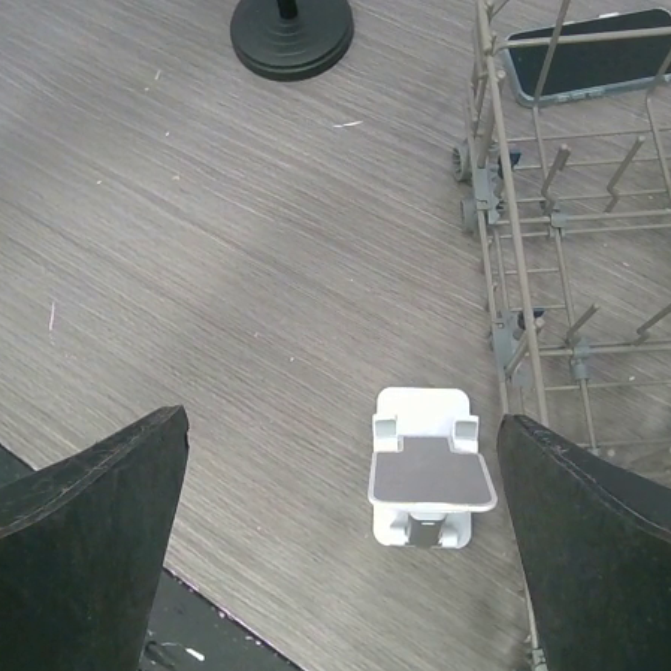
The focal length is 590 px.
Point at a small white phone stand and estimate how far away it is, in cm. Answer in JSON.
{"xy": [426, 471], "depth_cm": 32.2}
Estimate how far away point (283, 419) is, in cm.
42.9
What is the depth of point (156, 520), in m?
0.128
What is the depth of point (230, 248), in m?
0.474
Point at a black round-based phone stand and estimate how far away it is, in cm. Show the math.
Position in the image: (293, 30)
Endpoints: (230, 41), (351, 41)
Apparent span = 351 - 230 = 121 px
Physical span ~ 10.9 cm
Distance = focal length * physical span / apparent span = 590 * 10.9 / 121 = 53.1 cm
